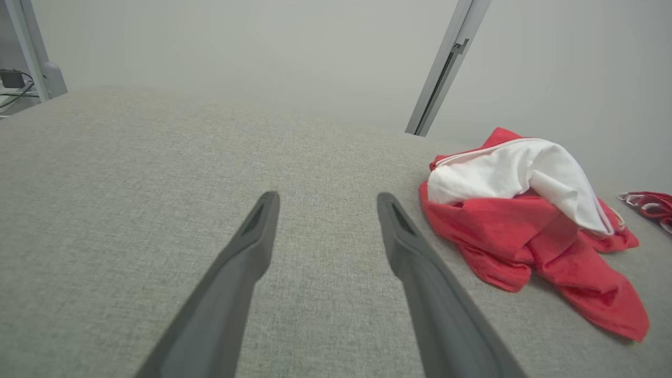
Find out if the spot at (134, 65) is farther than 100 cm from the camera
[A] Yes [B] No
B
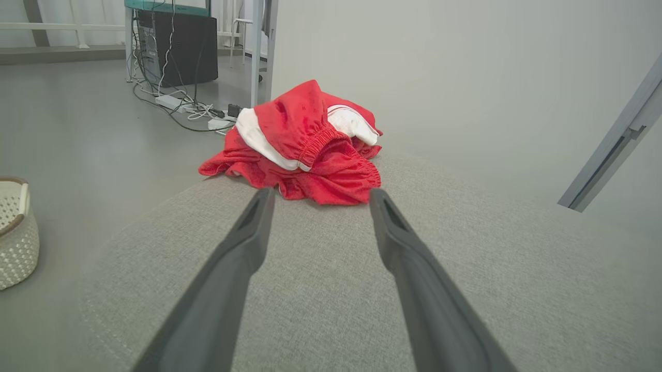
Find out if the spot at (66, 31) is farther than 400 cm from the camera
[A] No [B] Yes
A
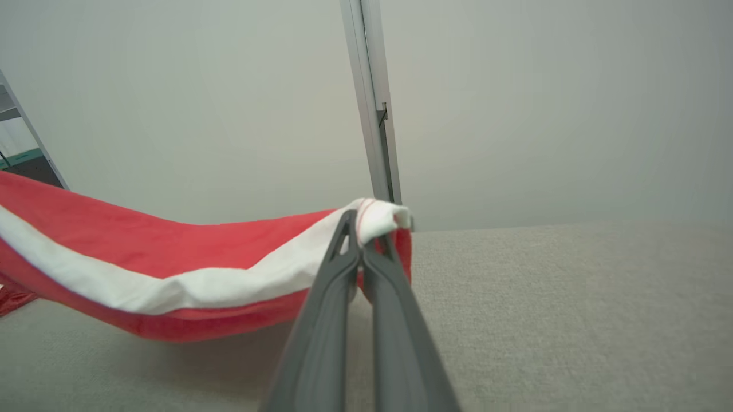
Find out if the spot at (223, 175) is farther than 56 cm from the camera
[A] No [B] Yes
B
